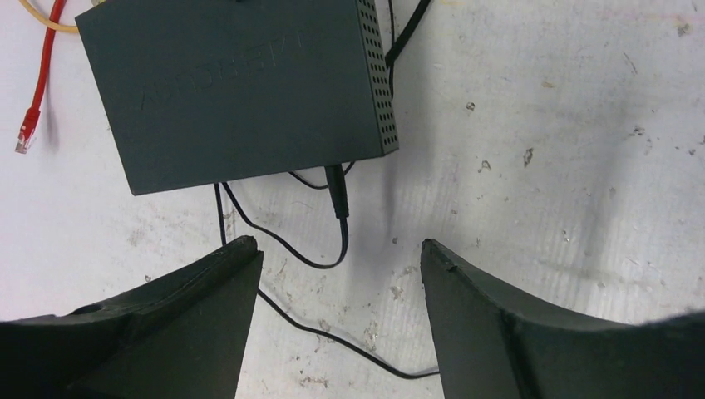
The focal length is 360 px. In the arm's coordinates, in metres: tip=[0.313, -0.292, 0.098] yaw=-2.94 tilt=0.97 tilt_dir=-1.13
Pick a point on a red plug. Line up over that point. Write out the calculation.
Red plug: at (30, 120)
Where the gripper would land: (388, 236)
Gap right in the image ≈ -0.326 m
Gap up in the image ≈ 0.098 m
Image right, in the arm's axes = (cos(yaw), sin(yaw)) = (cos(-2.94), sin(-2.94)) = (-0.980, -0.200)
Image up, in the arm's axes = (-sin(yaw), cos(yaw)) = (0.200, -0.980)
Move = gap right * image right + gap up * image up = -0.326 * (-0.980, -0.200) + 0.098 * (0.200, -0.980) = (0.339, -0.031) m
Target = tip + move = (0.313, -0.292) + (0.339, -0.031) = (0.652, -0.323) m
Length of the move = sqrt(0.339^2 + (-0.031)^2) = 0.340 m
Lined up before moving (within 0.02 m)? 0.340 >= 0.02, so no
